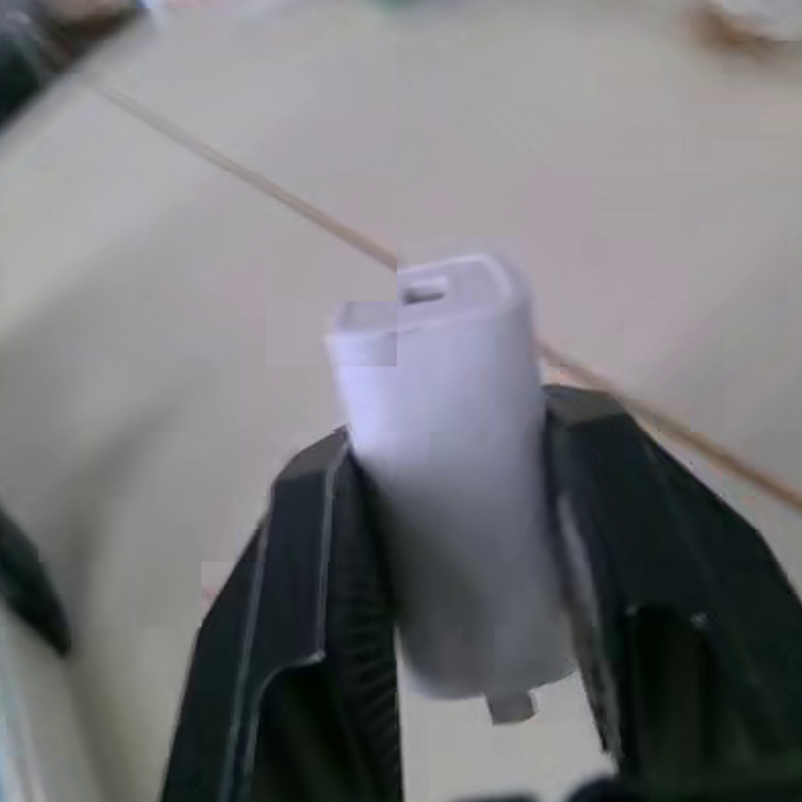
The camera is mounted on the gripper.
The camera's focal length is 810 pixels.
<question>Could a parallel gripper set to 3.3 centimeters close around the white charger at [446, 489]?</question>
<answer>Yes.</answer>
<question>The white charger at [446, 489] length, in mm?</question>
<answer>close to 55 millimeters</answer>
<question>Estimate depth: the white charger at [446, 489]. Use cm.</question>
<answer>About 8.2 centimeters from the camera.</answer>
